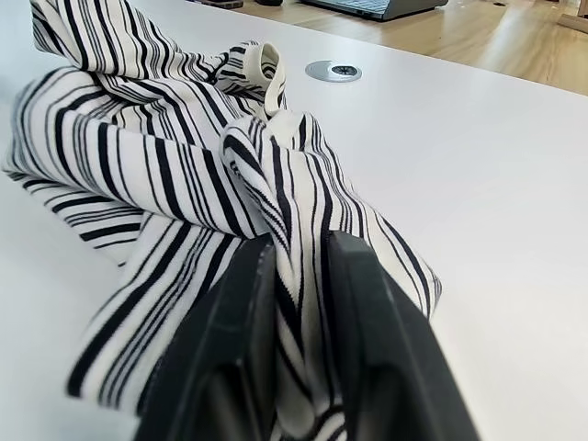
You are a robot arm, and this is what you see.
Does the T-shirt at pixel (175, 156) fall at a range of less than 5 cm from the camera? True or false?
false
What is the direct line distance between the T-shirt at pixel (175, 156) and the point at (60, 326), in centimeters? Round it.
8 cm
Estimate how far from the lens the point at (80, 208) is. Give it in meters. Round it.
0.13 m
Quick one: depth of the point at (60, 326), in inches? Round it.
4 in
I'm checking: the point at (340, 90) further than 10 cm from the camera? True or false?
true
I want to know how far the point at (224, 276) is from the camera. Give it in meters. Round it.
0.07 m
